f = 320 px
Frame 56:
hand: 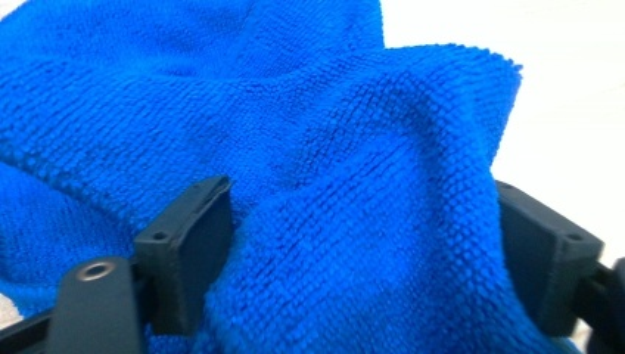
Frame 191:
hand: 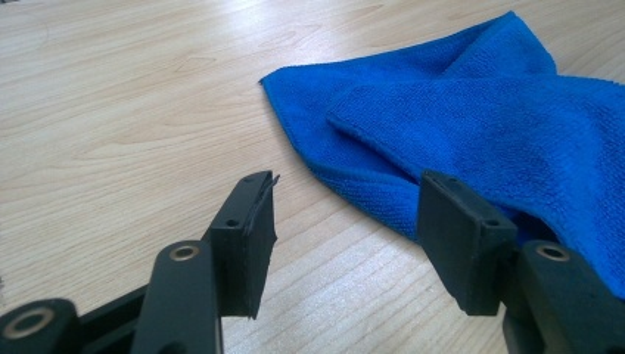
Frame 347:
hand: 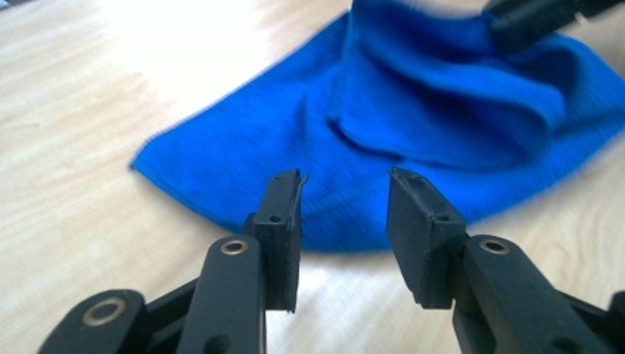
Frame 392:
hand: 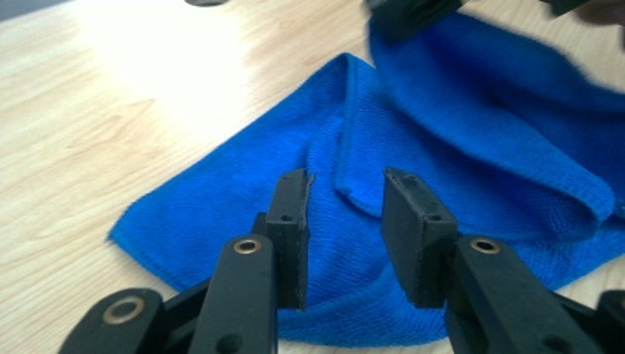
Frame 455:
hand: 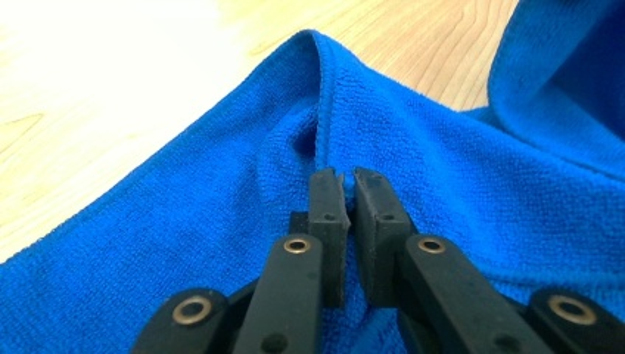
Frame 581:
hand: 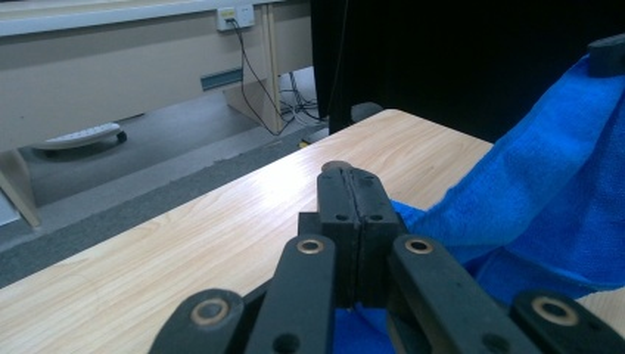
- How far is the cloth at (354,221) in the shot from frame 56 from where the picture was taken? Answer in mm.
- 82 mm
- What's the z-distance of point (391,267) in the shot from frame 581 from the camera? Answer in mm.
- 72 mm
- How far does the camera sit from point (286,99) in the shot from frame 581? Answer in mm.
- 2098 mm
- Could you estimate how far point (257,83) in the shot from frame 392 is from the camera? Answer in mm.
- 244 mm
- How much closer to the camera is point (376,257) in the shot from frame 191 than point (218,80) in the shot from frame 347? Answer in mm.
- 81 mm
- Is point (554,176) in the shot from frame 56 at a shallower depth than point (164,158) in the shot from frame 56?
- no
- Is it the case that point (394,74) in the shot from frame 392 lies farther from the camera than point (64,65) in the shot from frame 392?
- no
